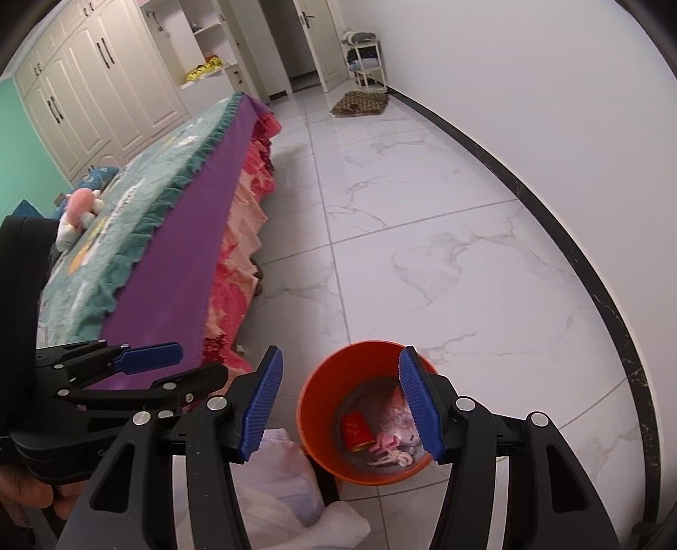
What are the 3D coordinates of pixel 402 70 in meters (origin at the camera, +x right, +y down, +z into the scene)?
(0.465, -1.489, 1.477)

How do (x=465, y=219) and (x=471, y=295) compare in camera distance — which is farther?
(x=465, y=219)

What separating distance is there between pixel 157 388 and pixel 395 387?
0.531 meters

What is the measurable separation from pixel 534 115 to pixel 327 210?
0.887 metres

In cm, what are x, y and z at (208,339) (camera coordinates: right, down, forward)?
(-22.8, 11.0, 41.7)

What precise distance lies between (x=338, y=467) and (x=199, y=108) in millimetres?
2304

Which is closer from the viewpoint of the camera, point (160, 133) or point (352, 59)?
point (160, 133)

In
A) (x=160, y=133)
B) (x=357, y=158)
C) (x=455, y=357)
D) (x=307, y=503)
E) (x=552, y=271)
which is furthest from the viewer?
(x=160, y=133)

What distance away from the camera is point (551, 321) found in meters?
0.565

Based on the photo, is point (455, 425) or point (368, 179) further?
point (368, 179)

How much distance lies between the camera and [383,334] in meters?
0.682

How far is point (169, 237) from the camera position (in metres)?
0.385

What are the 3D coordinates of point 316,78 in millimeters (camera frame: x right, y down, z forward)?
(-334, -2993, 3242)

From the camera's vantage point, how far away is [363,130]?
1.504 m

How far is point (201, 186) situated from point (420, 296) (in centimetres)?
63.2

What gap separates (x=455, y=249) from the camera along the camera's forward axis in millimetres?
793

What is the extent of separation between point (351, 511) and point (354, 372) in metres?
0.266

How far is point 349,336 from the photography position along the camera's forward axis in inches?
27.66

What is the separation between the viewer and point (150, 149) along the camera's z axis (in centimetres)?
95.5

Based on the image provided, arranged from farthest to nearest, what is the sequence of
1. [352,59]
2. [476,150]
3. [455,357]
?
1. [352,59]
2. [476,150]
3. [455,357]

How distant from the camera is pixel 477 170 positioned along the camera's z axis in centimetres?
102.5

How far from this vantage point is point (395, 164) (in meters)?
1.172

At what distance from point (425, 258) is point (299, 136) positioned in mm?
1382
